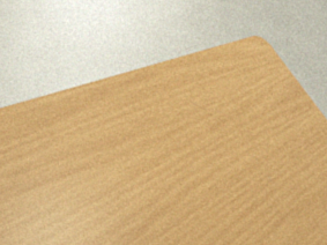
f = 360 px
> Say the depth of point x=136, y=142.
18.6 cm
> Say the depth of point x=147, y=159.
18.4 cm
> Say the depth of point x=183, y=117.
21.2 cm
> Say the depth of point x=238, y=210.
19.9 cm
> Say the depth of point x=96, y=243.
15.0 cm
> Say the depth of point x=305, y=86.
29.5 cm
